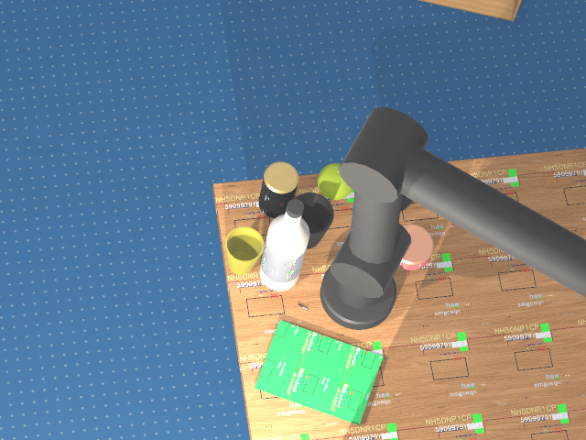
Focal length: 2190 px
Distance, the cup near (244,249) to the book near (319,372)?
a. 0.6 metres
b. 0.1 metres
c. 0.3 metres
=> c
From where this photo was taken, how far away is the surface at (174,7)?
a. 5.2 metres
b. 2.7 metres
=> a
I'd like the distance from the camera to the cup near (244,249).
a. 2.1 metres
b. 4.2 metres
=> b
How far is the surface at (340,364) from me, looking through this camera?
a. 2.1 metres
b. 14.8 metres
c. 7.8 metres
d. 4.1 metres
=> d
